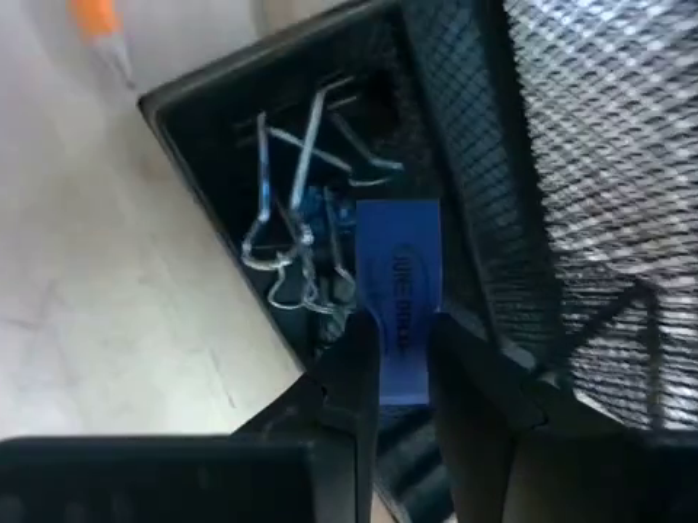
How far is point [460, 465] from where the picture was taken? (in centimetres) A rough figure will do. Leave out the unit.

8

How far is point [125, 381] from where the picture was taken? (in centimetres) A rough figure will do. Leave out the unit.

13

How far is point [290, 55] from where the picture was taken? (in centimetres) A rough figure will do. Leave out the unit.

12

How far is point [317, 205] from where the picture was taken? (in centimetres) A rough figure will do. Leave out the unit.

13

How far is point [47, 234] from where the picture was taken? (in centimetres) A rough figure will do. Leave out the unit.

11

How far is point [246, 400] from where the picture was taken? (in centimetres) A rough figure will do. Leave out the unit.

15

